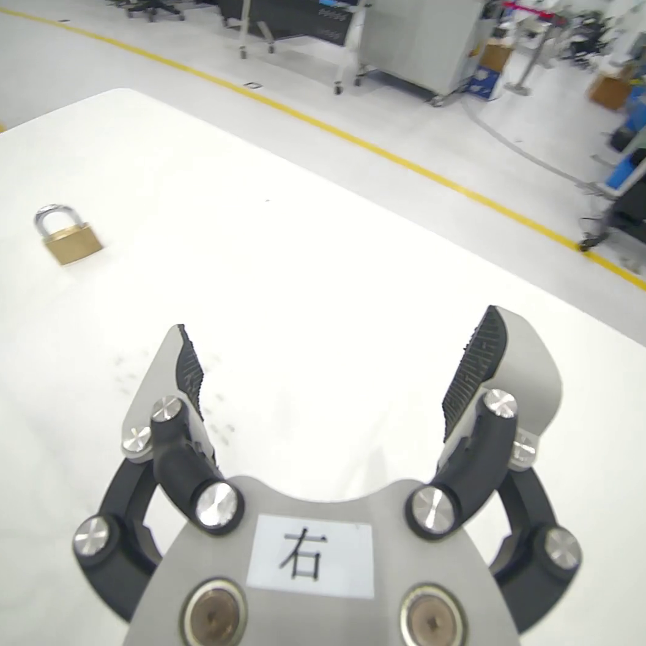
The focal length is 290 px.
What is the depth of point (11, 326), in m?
0.25
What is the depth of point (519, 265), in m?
1.48
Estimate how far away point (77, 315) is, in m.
0.26
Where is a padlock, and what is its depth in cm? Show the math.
Pixel: (74, 243)
Opposite edges: (45, 244), (82, 221)
Size in the image = √((82 − 45)² + (244 − 221)²) = 44 px
Actual size ≈ 4.3 cm
Depth = focal length × actual size / size in the image = 290 × 4.3 / 44 = 28.3 cm
